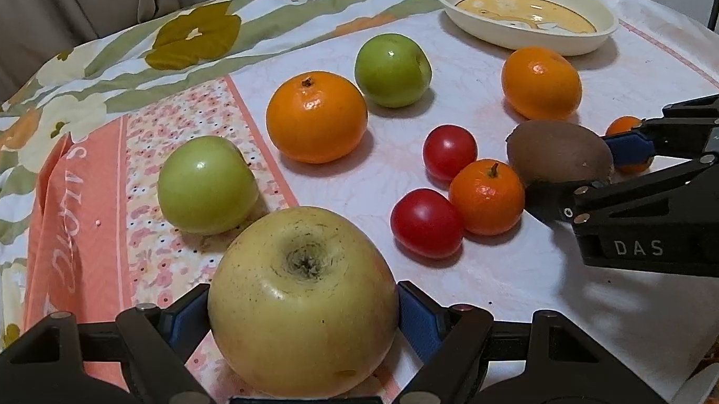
If an ultrasonic sensor beside the lens pinged both, which echo would return first: the large yellow apple at pixel (303, 301) or the green apple at pixel (394, 73)?

the large yellow apple

With equal real widths, which would appear wider in the image: the large yellow apple at pixel (303, 301) or the green apple at pixel (394, 73)?

the large yellow apple

